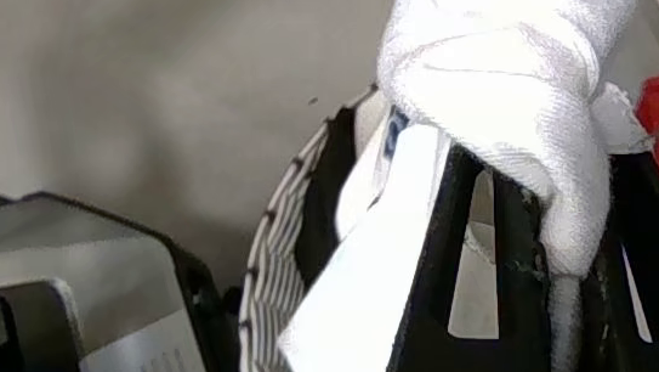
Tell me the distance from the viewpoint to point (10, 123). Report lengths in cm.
112.1 cm
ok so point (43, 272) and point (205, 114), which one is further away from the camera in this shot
point (205, 114)
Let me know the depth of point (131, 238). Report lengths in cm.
70.6 cm
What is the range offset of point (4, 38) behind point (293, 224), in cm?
58.7 cm
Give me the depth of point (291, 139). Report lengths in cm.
96.0 cm
